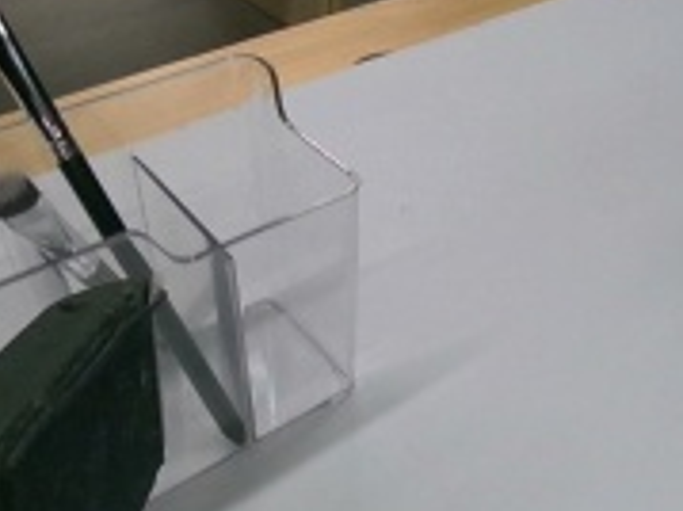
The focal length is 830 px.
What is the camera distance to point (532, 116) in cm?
42.4

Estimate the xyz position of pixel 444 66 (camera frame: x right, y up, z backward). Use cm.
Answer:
(5.8, 10.5, -46.4)

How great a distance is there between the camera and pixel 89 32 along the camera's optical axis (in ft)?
6.234

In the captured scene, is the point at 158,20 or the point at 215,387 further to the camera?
the point at 158,20

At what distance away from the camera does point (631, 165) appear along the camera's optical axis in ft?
1.274

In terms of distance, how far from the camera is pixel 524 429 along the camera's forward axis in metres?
0.272

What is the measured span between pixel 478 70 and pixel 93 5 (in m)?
1.752

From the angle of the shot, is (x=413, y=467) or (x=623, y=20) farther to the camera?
(x=623, y=20)

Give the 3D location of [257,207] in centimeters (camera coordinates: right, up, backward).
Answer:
(-2.8, 1.6, -27.8)

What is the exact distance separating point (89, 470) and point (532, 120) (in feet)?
1.225

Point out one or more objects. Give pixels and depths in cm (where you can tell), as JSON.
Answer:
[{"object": "brush", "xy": [82, 181]}, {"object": "organiser", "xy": [253, 280], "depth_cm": 22.4}]

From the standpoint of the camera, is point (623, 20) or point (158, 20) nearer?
point (623, 20)

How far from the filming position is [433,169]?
386 millimetres

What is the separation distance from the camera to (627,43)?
0.487 metres

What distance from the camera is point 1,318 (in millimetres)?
185

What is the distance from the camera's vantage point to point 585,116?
424 mm

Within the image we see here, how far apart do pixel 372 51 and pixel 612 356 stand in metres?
0.290

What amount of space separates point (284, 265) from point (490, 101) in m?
0.243
